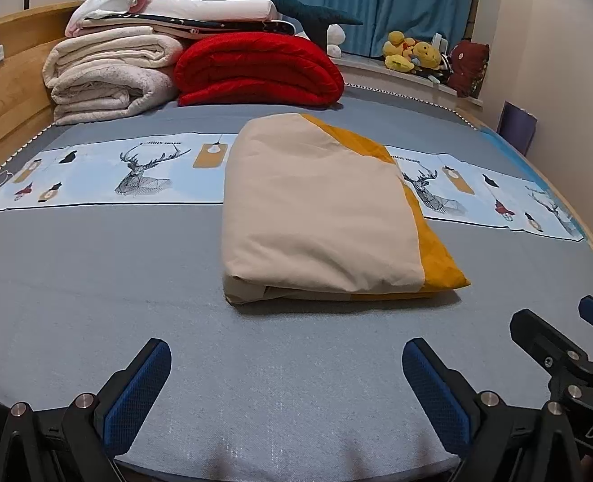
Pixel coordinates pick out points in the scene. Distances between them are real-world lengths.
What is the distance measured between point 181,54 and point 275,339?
965 millimetres

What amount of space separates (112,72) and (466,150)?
4.099 ft

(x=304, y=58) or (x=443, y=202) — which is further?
(x=304, y=58)

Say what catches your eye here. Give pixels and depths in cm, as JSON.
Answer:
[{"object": "bed", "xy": [64, 279], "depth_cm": 29.0}, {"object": "deer-print strip", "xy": [140, 171], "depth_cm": 50.3}, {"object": "folded garment", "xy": [315, 216], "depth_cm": 32.0}]

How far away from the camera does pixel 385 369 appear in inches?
10.33

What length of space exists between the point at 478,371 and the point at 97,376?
1.457 feet

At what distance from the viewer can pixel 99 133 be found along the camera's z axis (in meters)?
0.67

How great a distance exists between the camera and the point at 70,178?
0.48 metres

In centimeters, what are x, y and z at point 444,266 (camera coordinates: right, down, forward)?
(18.5, 2.9, 31.1)

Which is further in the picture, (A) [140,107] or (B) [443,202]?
(A) [140,107]

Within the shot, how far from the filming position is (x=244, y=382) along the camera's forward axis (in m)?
0.24

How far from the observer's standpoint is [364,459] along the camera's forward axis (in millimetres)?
190

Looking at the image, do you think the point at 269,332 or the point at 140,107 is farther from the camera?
the point at 140,107

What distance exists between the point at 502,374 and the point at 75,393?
51.5 centimetres

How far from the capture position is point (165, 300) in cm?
29.6

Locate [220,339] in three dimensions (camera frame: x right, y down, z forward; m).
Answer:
(-0.080, 0.104, 0.272)

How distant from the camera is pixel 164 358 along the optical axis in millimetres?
100

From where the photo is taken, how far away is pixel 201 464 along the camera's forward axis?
0.17 meters
